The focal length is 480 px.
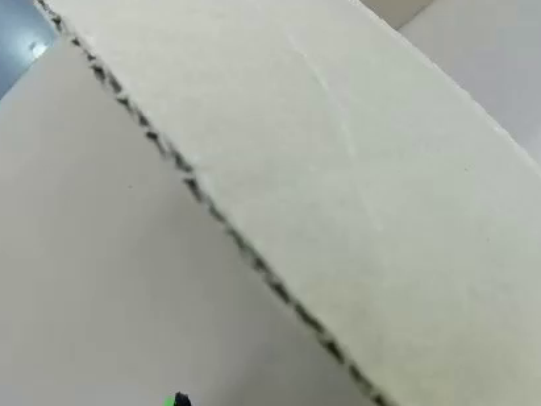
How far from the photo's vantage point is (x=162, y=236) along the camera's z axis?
0.27 metres

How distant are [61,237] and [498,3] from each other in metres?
0.31

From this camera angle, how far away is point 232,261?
0.847 feet

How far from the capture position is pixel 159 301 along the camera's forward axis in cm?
26.3

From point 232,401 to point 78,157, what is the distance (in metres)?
0.18

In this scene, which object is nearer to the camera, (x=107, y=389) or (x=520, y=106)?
(x=520, y=106)

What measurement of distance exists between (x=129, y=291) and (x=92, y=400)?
7.3cm

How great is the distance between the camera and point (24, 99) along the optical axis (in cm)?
32.2

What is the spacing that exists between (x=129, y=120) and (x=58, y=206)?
0.07 meters

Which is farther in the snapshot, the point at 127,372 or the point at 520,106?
the point at 127,372

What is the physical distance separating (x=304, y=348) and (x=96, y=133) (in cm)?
18.9

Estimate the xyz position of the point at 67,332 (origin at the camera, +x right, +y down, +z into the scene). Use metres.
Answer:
(-0.128, 0.079, 0.274)

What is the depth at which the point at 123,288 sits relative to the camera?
27.1 cm

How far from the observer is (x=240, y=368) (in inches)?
9.64

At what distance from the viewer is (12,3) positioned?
1587 millimetres

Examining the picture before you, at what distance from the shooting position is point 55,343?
27.4 cm

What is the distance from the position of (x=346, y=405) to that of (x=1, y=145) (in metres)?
0.30

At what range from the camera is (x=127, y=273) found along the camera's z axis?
27.2cm

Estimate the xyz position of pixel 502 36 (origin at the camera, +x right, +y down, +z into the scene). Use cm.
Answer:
(13.4, -10.0, 24.5)

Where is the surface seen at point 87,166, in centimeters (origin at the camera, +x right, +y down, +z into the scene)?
(-11.9, -2.5, 29.4)
